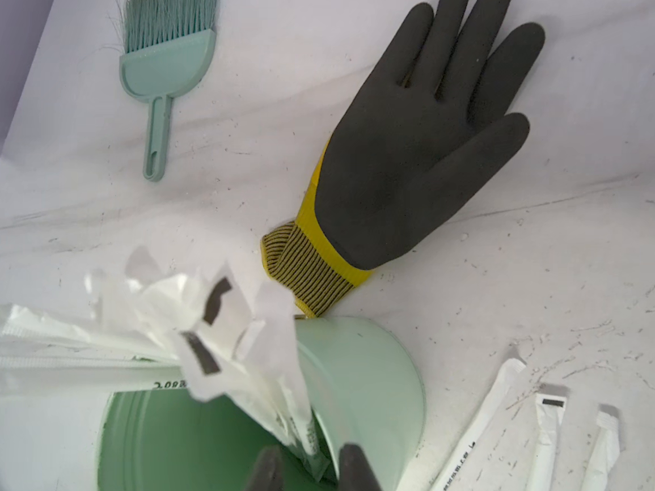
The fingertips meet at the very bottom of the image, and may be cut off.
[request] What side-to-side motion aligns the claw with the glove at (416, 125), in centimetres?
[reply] right by 7.0
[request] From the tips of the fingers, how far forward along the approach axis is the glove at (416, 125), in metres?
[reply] 0.198
